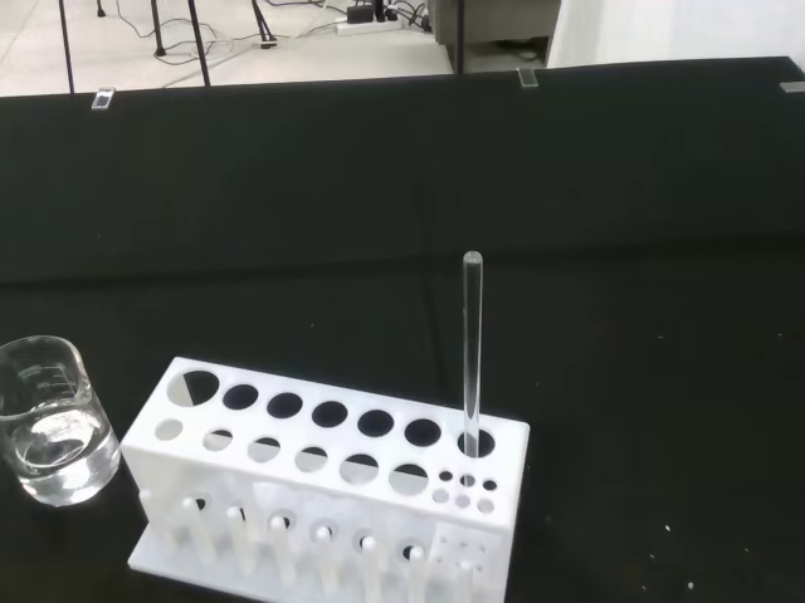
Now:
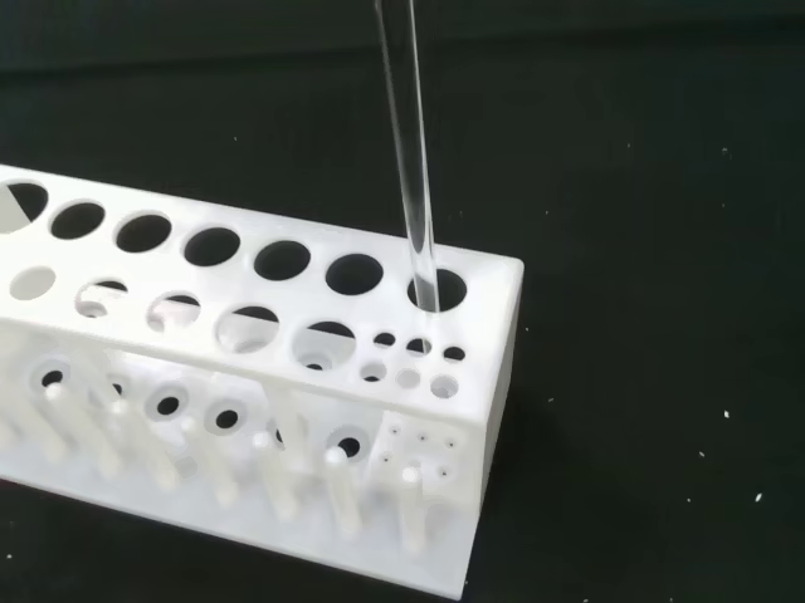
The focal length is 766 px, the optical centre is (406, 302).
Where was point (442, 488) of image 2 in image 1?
[479, 579]
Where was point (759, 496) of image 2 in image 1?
[693, 585]
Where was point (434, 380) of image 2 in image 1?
[479, 502]
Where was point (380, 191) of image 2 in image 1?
[420, 365]
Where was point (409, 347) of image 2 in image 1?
[461, 480]
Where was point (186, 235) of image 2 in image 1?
[313, 406]
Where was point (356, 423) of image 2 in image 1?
[417, 536]
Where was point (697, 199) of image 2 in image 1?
[645, 372]
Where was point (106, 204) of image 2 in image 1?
[257, 385]
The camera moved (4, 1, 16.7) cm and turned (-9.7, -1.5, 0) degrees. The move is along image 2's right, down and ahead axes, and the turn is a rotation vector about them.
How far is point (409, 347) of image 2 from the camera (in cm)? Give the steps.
Same point in image 1: (461, 480)
Lens distortion: small
With the camera's turn undone = (461, 480) rotated by (9.7, 1.5, 0) degrees = (480, 347)
Parallax in x = 480 - 409 = 71 px
Pixels from centre = 480 - 406 = 74 px
Depth = (focal length * move right - pixels from centre * move ahead) / parallax = (766 * 4 - 74 * 16.7) / 71 = (3064 - 1235.8) / 71 = 1828.2 / 71 = 25.7 cm
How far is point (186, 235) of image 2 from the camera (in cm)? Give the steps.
Same point in image 1: (313, 406)
Lens distortion: small
With the camera's turn undone = (313, 406) rotated by (9.7, 1.5, 0) degrees = (334, 276)
Parallax in x = 334 - 186 = 148 px
Pixels from centre = 334 - 406 = -72 px
Depth = (focal length * move right - pixels from centre * move ahead) / parallax = (766 * 4 - (-72) * 16.7) / 148 = (3064 - (-1202.4)) / 148 = 4266.4 / 148 = 28.8 cm
